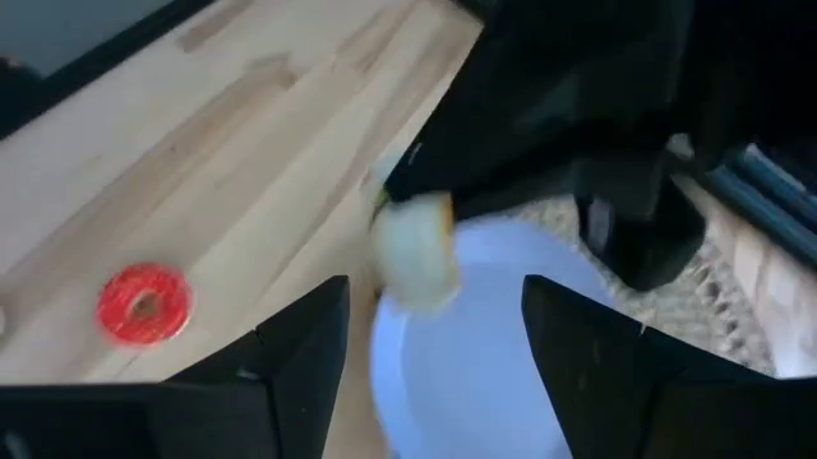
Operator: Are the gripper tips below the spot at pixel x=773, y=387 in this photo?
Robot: No.
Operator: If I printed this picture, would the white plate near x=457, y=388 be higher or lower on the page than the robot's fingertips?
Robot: Lower.
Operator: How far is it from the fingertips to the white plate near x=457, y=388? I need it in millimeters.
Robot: 189 millimeters.
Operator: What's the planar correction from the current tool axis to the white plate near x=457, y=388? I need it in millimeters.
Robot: Right by 23 millimeters and down by 141 millimeters.
